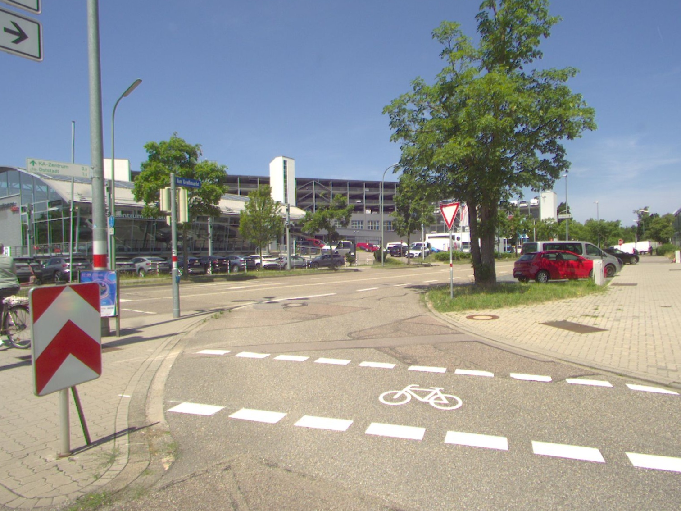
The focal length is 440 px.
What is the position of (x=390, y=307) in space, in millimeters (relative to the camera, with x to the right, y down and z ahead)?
(1481, 1489, 13064)

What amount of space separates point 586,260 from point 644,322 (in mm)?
11352

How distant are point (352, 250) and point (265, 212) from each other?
1587 centimetres

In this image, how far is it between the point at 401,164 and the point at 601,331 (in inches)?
414

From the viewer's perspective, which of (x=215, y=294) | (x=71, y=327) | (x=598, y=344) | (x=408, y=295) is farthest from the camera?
(x=215, y=294)

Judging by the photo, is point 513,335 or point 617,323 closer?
point 513,335

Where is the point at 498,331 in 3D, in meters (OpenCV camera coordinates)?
(3.18, 1.48, 8.75)

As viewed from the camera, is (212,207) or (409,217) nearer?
(212,207)

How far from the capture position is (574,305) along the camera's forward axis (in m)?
11.5

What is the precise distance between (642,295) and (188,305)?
46.2 ft

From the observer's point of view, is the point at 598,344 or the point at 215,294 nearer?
the point at 598,344

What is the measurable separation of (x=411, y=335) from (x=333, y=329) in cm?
173

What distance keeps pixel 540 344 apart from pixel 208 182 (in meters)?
20.9

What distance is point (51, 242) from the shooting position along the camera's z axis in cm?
4545

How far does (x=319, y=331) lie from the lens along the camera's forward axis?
9.05 metres

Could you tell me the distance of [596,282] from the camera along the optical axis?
17.1 m

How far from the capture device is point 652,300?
12.0 m

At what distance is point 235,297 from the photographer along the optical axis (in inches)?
643

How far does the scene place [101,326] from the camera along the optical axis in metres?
3.60

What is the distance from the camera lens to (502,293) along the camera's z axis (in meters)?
13.8

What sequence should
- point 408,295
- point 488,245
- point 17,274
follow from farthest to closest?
point 408,295
point 488,245
point 17,274

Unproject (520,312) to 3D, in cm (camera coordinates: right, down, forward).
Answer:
(457, 137, 1100)

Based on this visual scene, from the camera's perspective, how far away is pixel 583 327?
8.66 m
